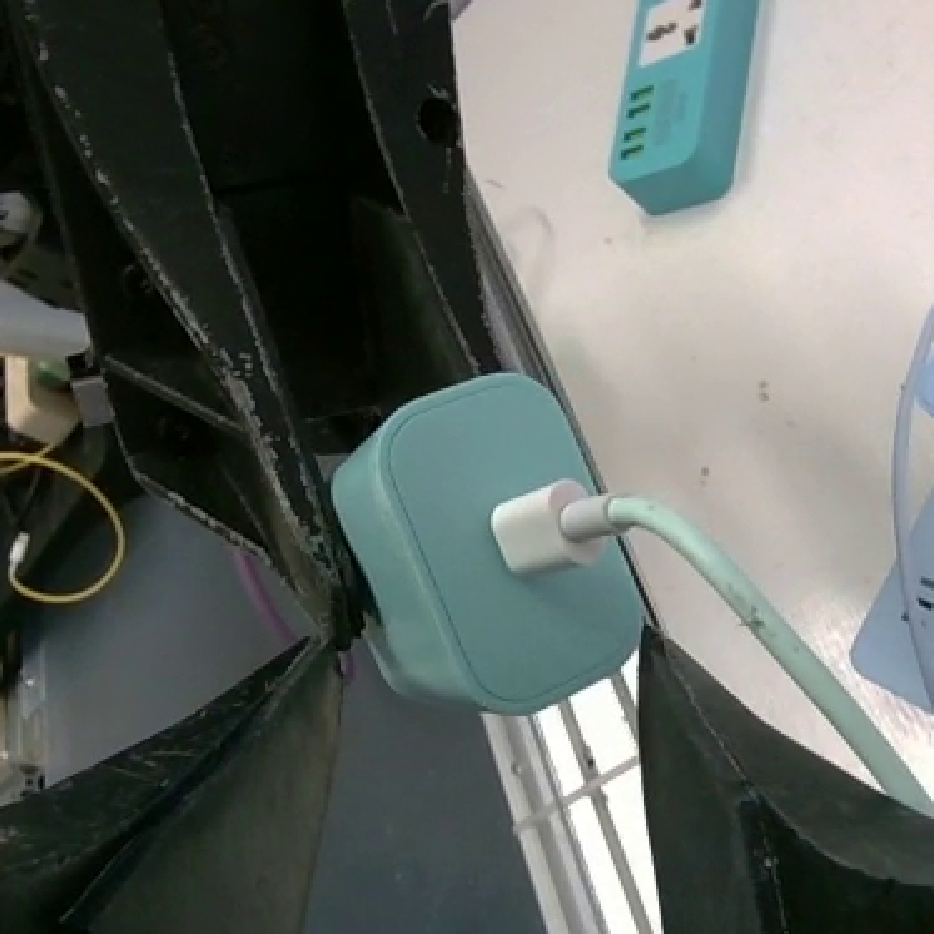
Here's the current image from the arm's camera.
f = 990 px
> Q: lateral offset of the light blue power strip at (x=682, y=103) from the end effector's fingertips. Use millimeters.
It comes to 75 mm right.
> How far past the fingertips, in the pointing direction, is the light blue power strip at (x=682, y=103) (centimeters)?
Approximately 34.6 cm.
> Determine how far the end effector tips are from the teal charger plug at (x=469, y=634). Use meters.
I'd put it at 0.028 m.
